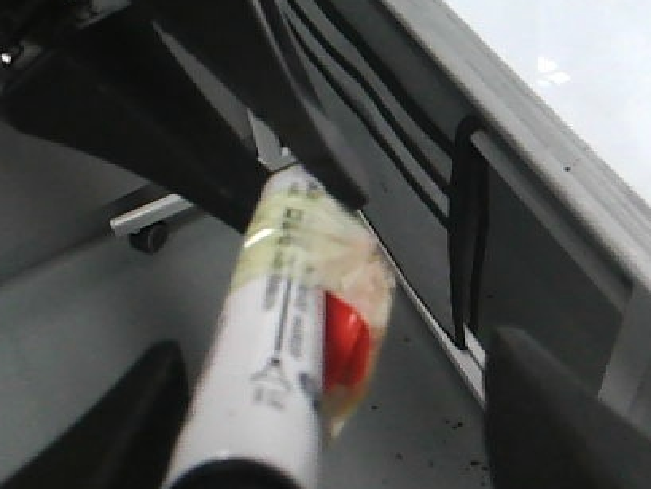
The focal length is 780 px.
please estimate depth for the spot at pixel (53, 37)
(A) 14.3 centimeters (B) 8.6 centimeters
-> A
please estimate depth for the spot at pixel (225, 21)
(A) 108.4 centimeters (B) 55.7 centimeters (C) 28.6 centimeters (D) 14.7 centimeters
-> D
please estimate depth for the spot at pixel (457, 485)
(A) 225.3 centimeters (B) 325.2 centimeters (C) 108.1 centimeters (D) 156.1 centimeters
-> C
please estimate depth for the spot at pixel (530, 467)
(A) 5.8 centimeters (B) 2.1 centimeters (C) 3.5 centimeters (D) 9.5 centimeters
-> D
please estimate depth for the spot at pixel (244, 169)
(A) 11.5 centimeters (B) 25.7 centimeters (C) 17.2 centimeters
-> C
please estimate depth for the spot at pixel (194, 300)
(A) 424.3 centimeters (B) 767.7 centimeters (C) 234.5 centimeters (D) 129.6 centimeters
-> D
